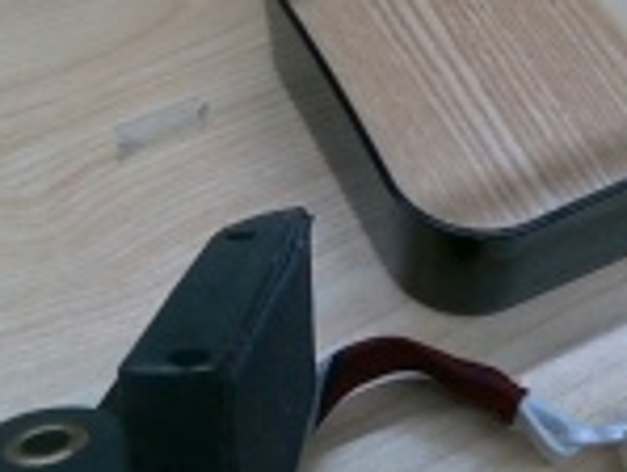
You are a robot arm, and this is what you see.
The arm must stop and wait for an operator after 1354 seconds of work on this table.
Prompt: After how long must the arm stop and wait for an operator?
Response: It must stop and wait after 1354 seconds.

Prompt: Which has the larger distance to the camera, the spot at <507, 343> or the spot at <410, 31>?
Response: the spot at <410, 31>

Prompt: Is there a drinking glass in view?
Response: No, there isn't.

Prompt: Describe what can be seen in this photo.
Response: A pale wood-grain surface holds a dark-sided object with rounded corners and a striped wood-look top, partly cut off at the upper right. A black angular part with two holes in its top stands at the lower left, next to a round piece with a metallic ring. A dark red curved strip with a pale, shiny end lies at the lower right, and a small greyish strip is on the surface at the upper left.

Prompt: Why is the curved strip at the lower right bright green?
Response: The curved strip isn't bright green; it is dark red.

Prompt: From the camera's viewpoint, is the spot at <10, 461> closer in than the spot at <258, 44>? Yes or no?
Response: yes

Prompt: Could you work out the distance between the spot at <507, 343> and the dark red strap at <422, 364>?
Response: 0.7in

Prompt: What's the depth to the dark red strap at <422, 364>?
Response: 6.8in

